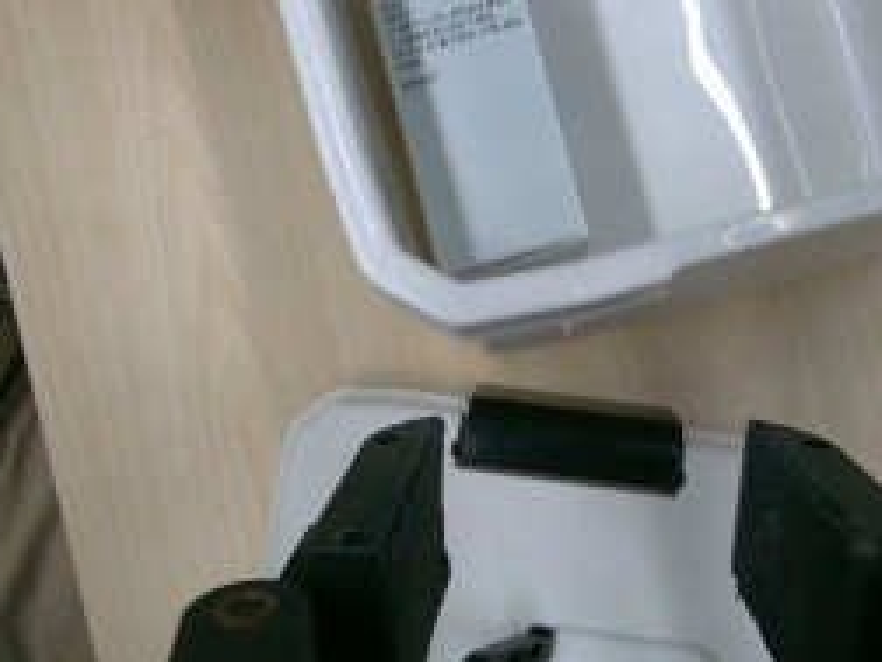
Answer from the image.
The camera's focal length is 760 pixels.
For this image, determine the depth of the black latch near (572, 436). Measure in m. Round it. 0.23 metres.
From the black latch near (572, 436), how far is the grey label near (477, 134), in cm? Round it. 10 centimetres.
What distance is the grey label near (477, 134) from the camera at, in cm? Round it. 17 centimetres.
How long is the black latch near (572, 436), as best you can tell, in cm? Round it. 7 centimetres.
